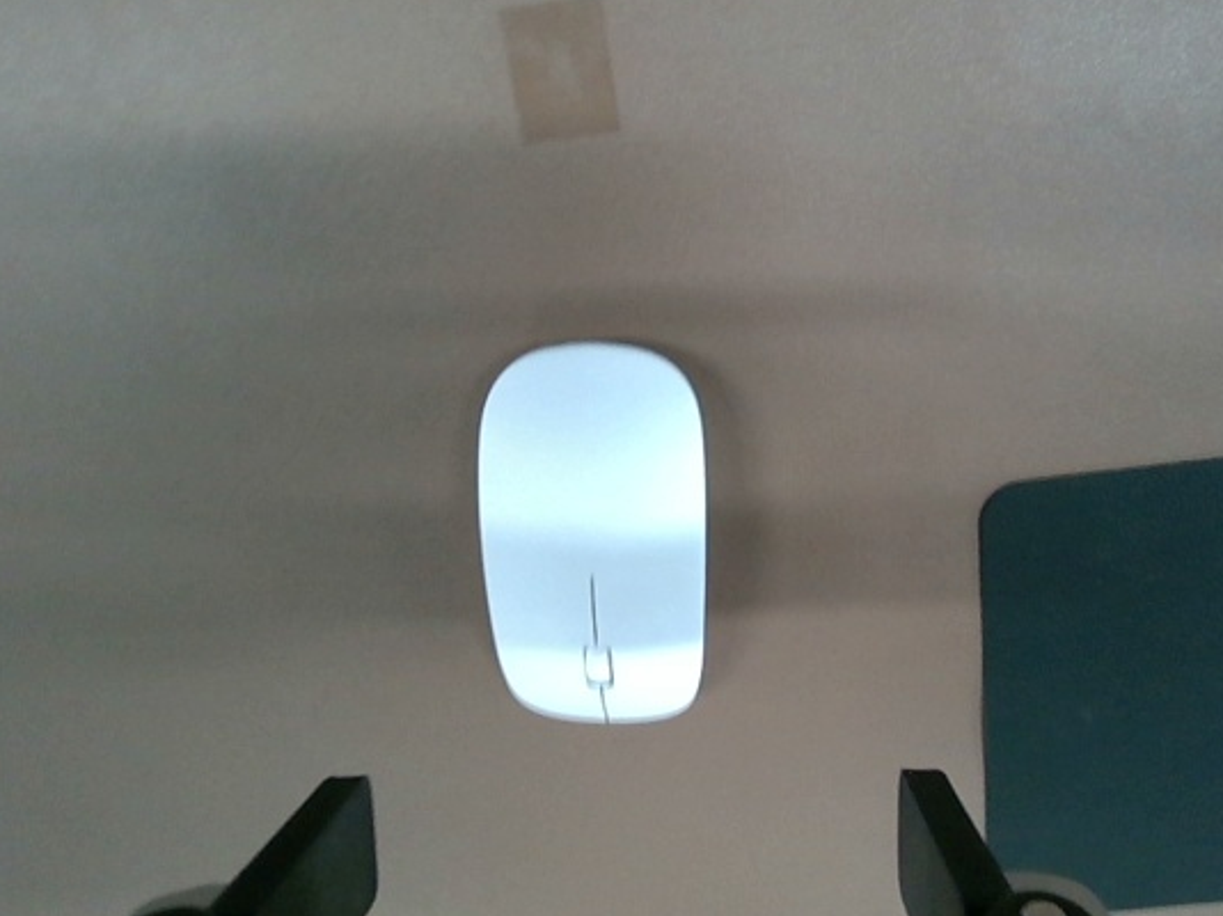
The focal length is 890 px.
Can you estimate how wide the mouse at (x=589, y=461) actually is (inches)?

2.3

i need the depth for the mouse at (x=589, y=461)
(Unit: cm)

22.7

